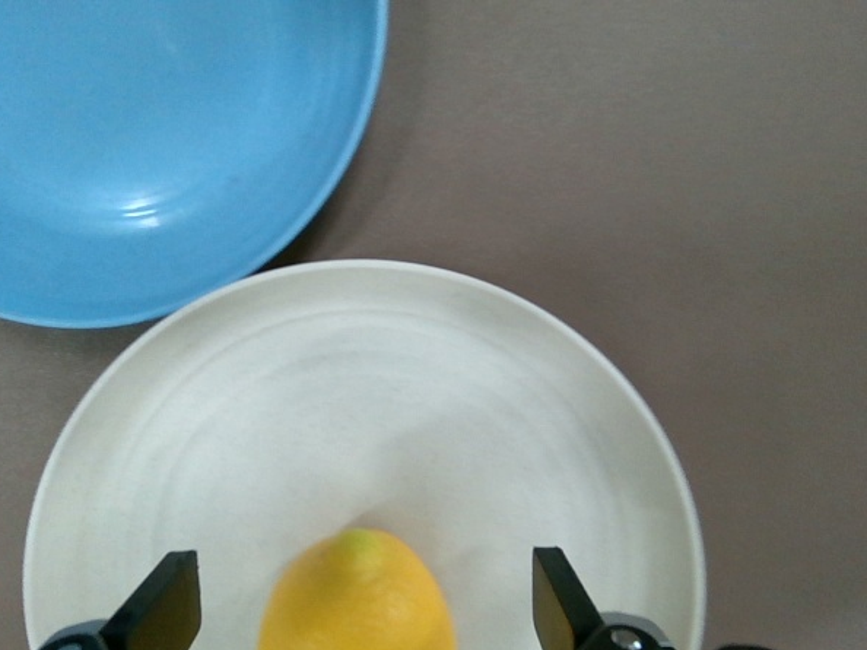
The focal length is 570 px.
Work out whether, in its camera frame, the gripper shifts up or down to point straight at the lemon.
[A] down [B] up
A
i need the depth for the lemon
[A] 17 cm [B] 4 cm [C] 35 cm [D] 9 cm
A
